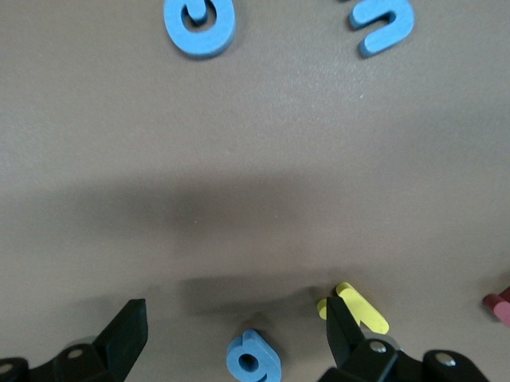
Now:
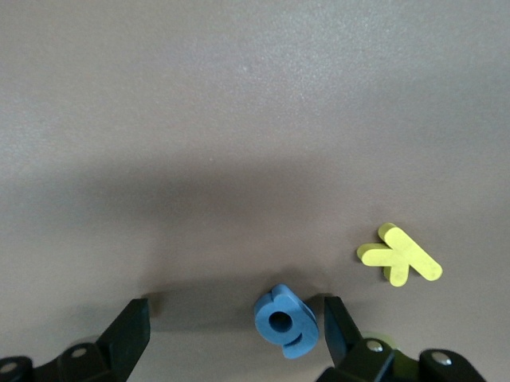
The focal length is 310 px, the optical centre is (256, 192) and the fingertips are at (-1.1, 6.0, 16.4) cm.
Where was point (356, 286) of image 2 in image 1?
[313, 335]
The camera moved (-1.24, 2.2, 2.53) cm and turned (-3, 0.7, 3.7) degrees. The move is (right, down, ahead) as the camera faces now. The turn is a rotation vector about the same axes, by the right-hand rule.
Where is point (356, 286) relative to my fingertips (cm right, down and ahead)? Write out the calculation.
Same point in image 1: (313, 335)
Lens distortion: small
With the camera's turn undone = (313, 335) rotated by (3, -0.7, -3.7) degrees = (316, 312)
Disparity in x = 316 - 356 = -40 px
Pixels from centre = 316 - 256 = 60 px
Depth = (focal length · move right - pixels from centre · move ahead) / disparity = (310 · (-1.24) - 60 · 2.53) / (-40) = (-384.4 - 151.8) / (-40) = -536.2 / (-40) = 13.4 cm
Right of the camera = (x - centre x) · depth / focal length = (356 - 256) · 13.4 / 310 = 4.3 cm
Down from the camera = (y - centre y) · depth / focal length = (286 - 192) · 13.4 / 310 = 4.1 cm
From the fingertips = (right, down, depth) - fingertips = (4.3, 4.1, 13.4) - (-1.1, 6.0, 16.4) = (5.4, -1.9, -3.0) cm
Between the fingers? no
